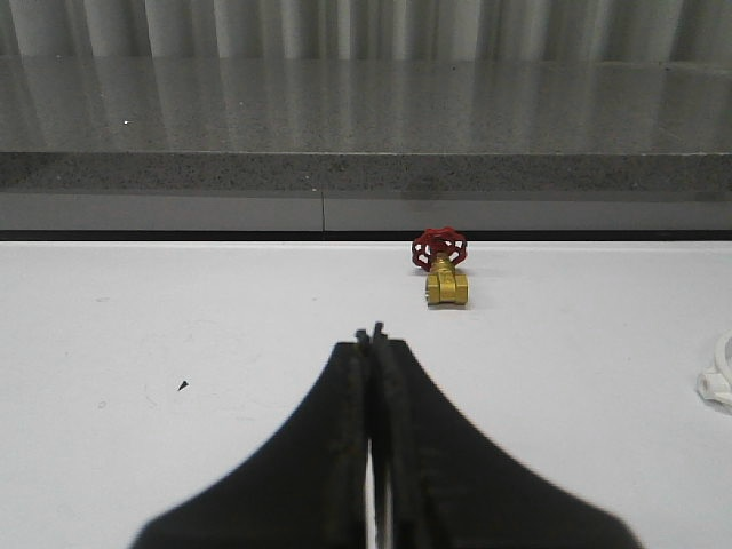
Does the spot at pixel (270, 367) sit beyond the 30 inches mark from the camera? (yes/no) -> No.
Does the spot at pixel (187, 224) sit beyond the 12 inches mark from the camera? (yes/no) -> Yes.
Does the spot at pixel (486, 472) sit beyond the 6 inches mark from the camera? (yes/no) -> No.
Does the spot at pixel (321, 492) sit beyond the 4 inches mark from the camera? (yes/no) -> No.
Does the spot at pixel (689, 424) sit beyond the 30 inches mark from the camera? (yes/no) -> No.
